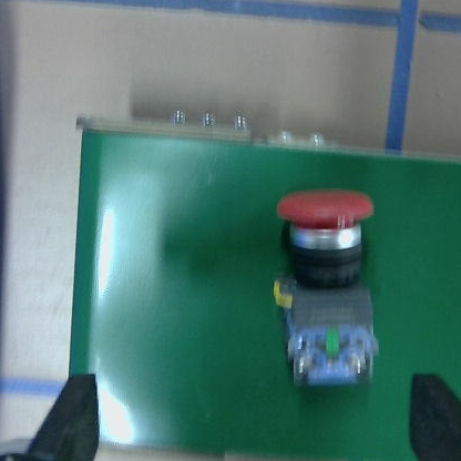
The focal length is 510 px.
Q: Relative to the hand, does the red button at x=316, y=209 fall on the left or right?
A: right
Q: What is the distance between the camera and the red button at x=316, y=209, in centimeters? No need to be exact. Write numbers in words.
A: twenty-three centimetres
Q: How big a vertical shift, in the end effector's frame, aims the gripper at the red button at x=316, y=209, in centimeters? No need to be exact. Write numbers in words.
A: up: five centimetres
